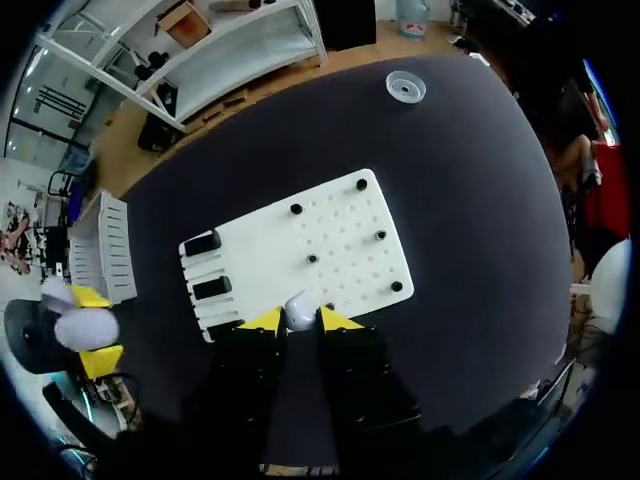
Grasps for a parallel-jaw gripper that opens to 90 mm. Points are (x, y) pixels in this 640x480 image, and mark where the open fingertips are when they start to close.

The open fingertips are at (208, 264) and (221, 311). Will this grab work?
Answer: Yes

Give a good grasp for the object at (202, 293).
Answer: [[213, 271], [222, 302]]

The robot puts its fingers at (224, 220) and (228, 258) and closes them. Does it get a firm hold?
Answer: No

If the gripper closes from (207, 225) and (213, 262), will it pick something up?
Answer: Yes

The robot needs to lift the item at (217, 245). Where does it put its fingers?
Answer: [[202, 230], [210, 260]]

